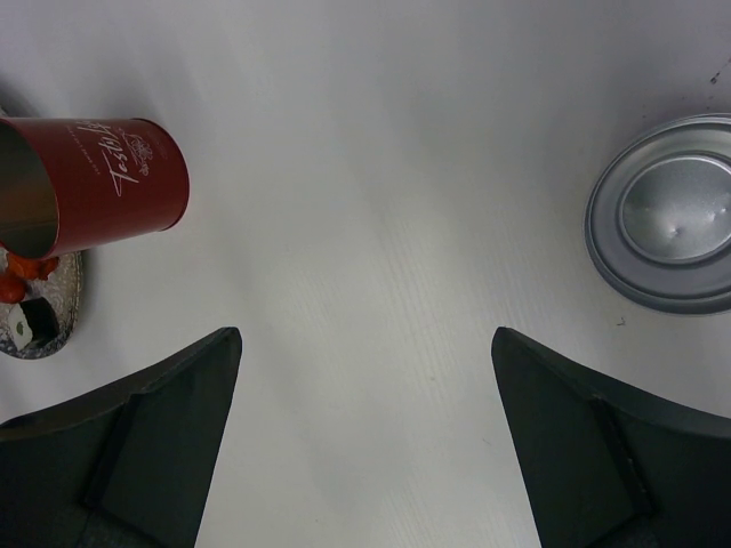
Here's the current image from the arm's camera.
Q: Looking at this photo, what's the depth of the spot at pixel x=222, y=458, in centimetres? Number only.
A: 41
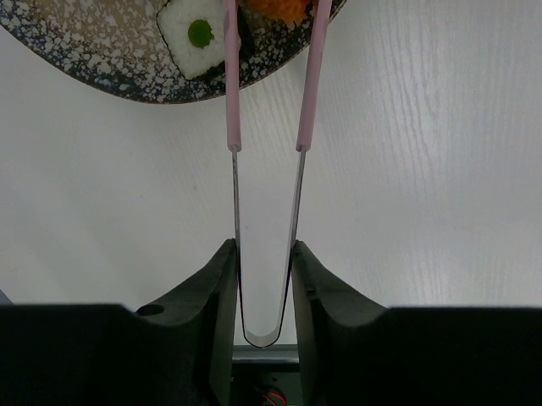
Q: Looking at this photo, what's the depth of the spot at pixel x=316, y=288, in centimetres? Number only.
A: 9
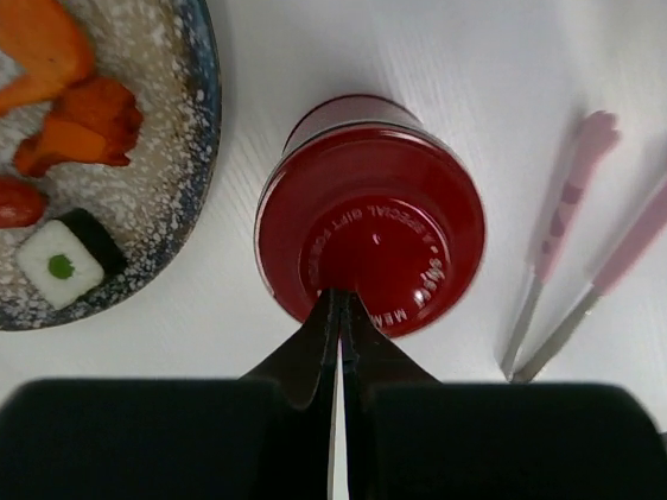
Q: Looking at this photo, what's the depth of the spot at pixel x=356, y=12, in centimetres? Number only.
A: 22
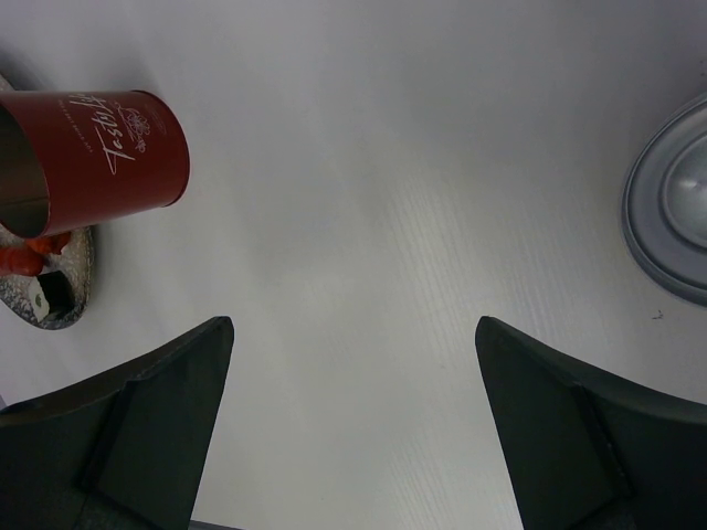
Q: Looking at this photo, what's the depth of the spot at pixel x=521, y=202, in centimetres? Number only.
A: 21
